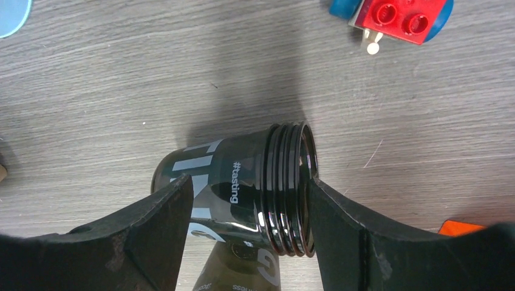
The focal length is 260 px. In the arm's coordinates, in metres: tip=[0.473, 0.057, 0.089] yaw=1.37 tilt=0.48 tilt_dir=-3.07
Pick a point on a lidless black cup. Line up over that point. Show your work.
Lidless black cup: pixel (251, 170)
Going straight down, the gripper lands at: (249, 180)
Gap right in the image ≈ 0.001 m
Gap up in the image ≈ 0.007 m
Image right, in the arm's axes = (cos(yaw), sin(yaw)) = (cos(1.37), sin(1.37)) = (0.199, 0.980)
Image up, in the arm's axes = (-sin(yaw), cos(yaw)) = (-0.980, 0.199)
Move = gap right × image right + gap up × image up = 0.001 × (0.199, 0.980) + 0.007 × (-0.980, 0.199) = (-0.007, 0.002) m
New position = tip + move = (0.473, 0.057) + (-0.007, 0.002) = (0.466, 0.059) m
Distance to move = √((-0.007)² + 0.002²) = 0.007 m
Already lined up (within 0.02 m)? 0.007 < 0.02, so yes
